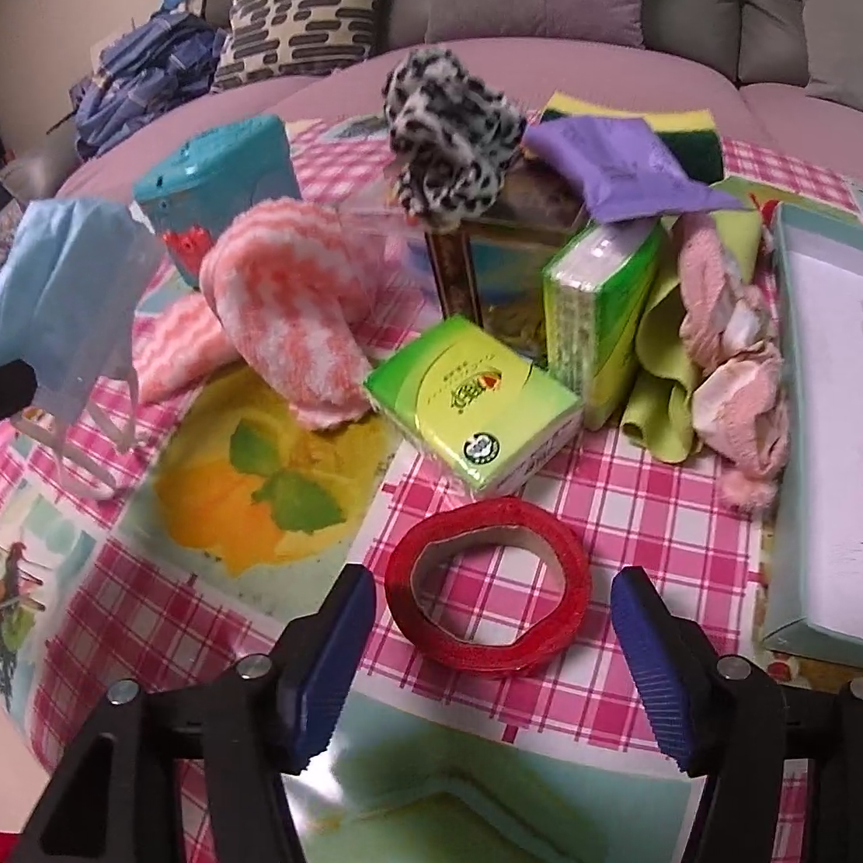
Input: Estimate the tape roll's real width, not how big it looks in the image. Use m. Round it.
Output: 0.06
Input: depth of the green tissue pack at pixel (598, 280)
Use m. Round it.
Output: 0.12
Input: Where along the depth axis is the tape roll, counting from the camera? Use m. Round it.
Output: 0.14
